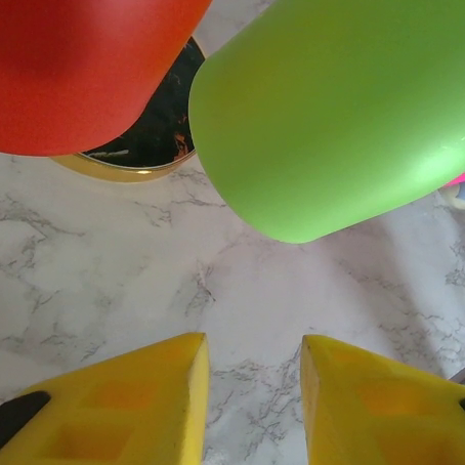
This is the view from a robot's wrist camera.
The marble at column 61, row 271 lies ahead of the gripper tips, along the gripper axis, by 12.2 cm.
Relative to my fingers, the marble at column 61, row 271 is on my left.
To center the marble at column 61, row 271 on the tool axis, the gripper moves 11.5 cm left and 6.4 cm down.
